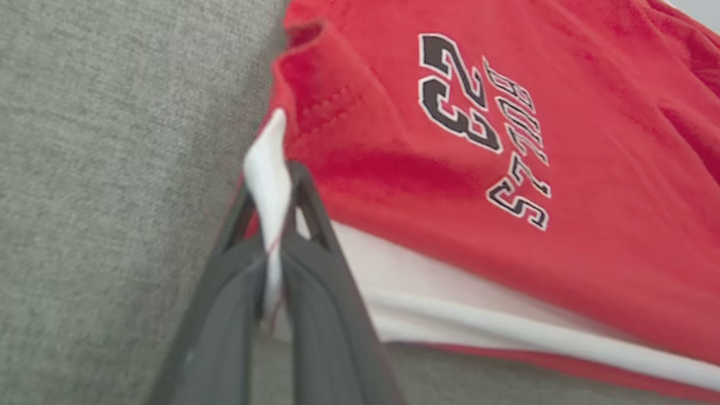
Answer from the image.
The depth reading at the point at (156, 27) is 10.4 cm.
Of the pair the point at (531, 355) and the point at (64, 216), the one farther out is the point at (531, 355).
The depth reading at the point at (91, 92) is 9.0 cm.
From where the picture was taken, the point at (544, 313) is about 15.2 cm away.
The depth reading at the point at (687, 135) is 24.4 cm.
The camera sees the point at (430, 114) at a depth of 13.4 cm.
